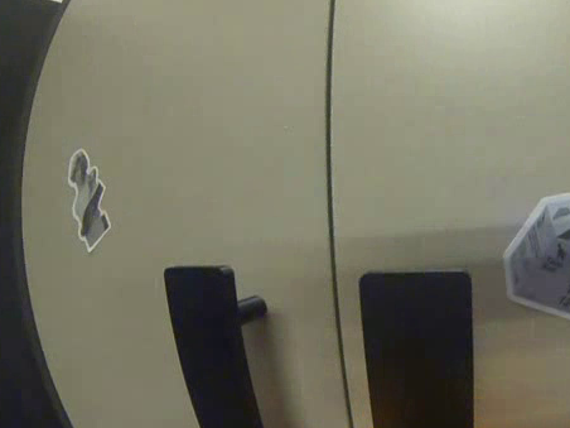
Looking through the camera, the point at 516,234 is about 11.0 cm away.
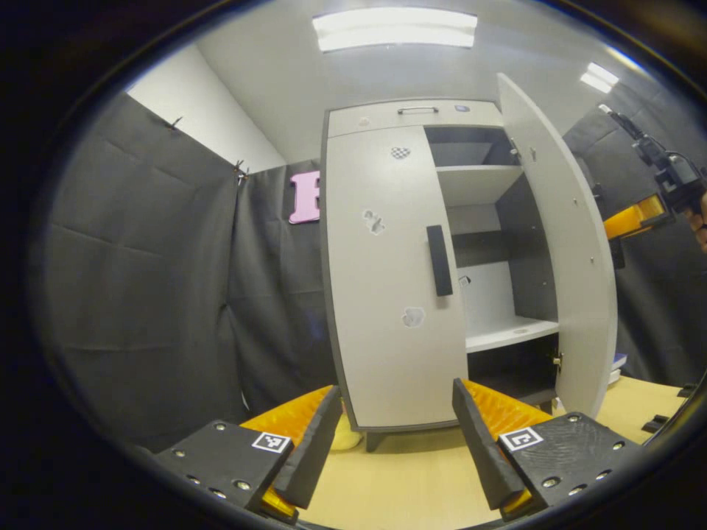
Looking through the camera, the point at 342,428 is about 52.7 cm away.
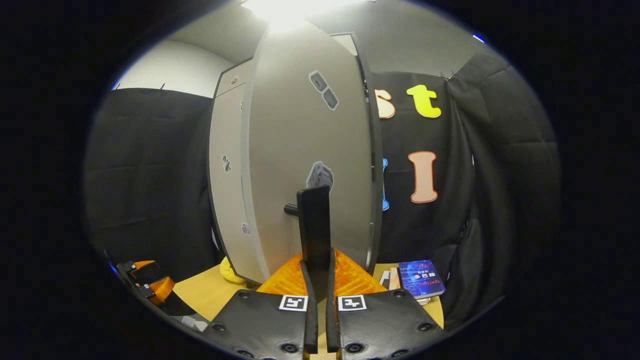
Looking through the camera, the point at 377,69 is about 62.9 cm away.
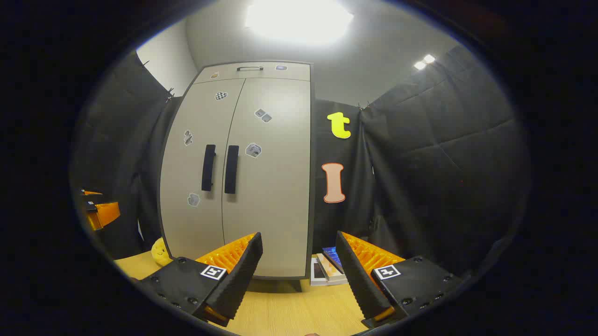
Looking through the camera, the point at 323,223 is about 83.8 cm away.
